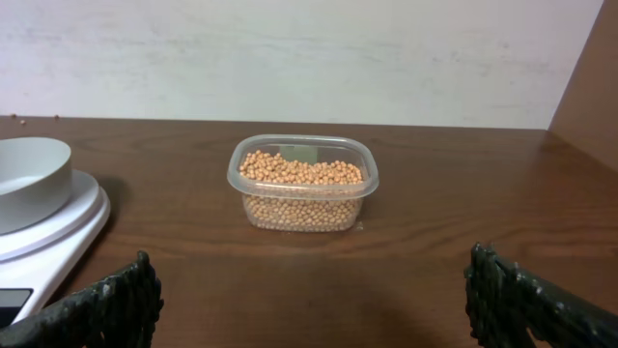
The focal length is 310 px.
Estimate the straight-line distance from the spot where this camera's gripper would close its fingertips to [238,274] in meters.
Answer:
0.224

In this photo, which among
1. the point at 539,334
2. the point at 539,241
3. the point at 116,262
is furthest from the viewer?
the point at 539,241

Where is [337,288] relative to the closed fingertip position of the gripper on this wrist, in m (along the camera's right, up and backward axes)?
(0.029, -0.073, -0.195)

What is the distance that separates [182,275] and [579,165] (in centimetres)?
62.8

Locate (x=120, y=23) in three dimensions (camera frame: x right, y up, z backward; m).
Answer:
(-0.305, 0.244, -0.509)

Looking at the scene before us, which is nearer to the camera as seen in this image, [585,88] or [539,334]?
[539,334]

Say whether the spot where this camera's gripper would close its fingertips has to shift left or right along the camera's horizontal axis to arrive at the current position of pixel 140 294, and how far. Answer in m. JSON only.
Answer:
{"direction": "left", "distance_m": 0.046}

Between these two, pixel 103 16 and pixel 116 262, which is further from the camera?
pixel 103 16

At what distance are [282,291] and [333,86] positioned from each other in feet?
1.348

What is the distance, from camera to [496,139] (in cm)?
59.4

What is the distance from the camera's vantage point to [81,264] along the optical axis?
0.302m

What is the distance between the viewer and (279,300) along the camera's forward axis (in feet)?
0.908

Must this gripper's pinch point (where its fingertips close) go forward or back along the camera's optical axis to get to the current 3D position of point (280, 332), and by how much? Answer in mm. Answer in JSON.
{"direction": "forward", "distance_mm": 157}

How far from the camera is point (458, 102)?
0.618m

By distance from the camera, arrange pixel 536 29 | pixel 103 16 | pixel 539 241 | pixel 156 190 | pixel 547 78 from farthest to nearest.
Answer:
pixel 547 78, pixel 536 29, pixel 103 16, pixel 156 190, pixel 539 241

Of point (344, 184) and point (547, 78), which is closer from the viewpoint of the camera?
point (344, 184)

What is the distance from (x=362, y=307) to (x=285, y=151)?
0.203 metres

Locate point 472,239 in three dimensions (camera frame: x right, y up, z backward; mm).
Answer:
(189, -76, -354)

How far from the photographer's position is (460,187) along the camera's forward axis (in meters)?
0.447

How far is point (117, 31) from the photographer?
1.688 feet

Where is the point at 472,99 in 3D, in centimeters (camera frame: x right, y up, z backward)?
(33.0, 14.5, -61.6)

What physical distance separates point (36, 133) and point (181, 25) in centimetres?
31.5

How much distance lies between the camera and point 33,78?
21.46 inches

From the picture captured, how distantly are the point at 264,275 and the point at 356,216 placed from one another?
11.8 cm

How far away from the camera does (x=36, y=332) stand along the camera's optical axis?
6.0 cm

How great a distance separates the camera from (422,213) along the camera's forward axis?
0.392m

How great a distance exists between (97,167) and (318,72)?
389 millimetres
